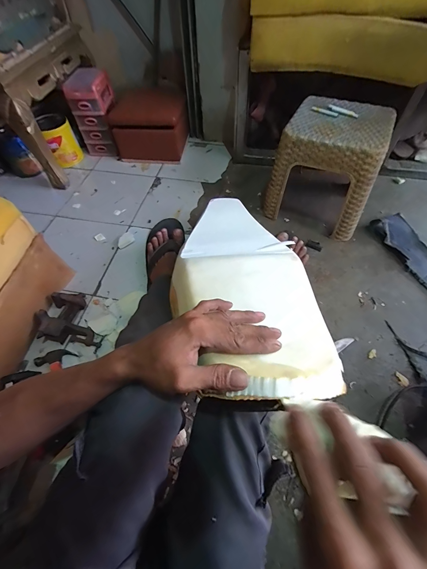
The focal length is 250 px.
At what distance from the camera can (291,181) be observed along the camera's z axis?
103.9 centimetres

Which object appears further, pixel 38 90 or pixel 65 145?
pixel 65 145

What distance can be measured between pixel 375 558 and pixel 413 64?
1123mm

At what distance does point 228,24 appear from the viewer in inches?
35.45

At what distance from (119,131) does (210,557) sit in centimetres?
123.2

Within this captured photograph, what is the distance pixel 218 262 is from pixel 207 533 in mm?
369

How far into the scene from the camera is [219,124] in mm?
1176

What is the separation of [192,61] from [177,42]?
0.090m

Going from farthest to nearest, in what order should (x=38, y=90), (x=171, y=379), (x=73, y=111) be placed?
(x=73, y=111) → (x=38, y=90) → (x=171, y=379)

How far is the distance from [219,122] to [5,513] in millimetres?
1432

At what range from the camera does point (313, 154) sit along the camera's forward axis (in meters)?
0.722

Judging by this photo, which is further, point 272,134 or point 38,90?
point 272,134

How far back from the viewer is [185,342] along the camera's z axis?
25.2 cm

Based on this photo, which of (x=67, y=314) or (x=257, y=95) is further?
(x=257, y=95)

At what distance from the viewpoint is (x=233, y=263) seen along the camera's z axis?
0.453 m

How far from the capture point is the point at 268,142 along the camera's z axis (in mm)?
1118

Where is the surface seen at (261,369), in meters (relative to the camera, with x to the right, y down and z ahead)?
(0.047, 0.084, 0.252)

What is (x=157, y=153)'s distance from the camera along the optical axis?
1079mm

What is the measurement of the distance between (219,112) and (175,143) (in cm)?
27.0

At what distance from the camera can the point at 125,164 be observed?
1.098m

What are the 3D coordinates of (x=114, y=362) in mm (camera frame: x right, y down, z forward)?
(-103, 82, 266)

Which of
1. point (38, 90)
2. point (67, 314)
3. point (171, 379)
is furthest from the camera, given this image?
point (38, 90)

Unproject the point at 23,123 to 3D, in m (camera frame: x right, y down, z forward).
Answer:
(-0.582, -0.494, 0.780)
